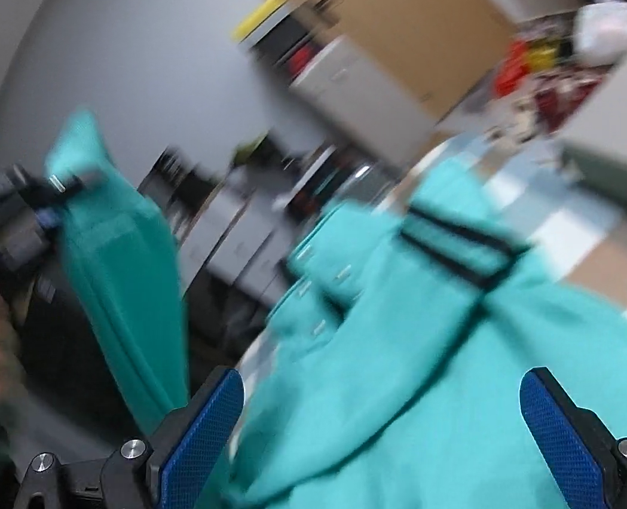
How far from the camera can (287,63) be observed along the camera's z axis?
1.395 meters

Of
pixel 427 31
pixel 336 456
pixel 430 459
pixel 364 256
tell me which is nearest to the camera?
pixel 430 459

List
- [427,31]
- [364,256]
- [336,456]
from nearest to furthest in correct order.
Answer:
[336,456] < [364,256] < [427,31]

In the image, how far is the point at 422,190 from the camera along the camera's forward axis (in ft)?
1.225

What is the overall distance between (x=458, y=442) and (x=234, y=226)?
4.874ft

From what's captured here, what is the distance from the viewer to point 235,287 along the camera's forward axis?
72.82 inches

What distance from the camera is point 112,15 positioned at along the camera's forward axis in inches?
59.89

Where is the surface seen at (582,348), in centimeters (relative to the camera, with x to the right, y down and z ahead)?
(14.1, 5.1, 15.5)

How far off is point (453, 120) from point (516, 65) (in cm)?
45.2

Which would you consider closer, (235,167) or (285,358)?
(285,358)

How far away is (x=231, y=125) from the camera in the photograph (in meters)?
1.813

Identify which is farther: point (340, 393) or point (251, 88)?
point (251, 88)

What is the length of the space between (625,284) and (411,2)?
6.469 ft

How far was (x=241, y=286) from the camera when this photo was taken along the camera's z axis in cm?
170.0

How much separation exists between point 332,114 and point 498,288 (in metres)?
1.274

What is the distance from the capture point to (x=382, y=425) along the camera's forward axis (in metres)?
0.262

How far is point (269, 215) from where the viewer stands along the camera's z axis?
1.631 m

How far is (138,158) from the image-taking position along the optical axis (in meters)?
1.840

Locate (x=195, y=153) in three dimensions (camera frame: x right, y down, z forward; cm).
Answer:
(-64.1, -52.6, 185.5)

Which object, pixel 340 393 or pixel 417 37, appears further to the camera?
pixel 417 37

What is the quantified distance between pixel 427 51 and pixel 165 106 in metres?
1.403

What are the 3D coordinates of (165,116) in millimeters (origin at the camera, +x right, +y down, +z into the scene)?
(-812, -720, 1772)

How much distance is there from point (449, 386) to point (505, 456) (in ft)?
0.245
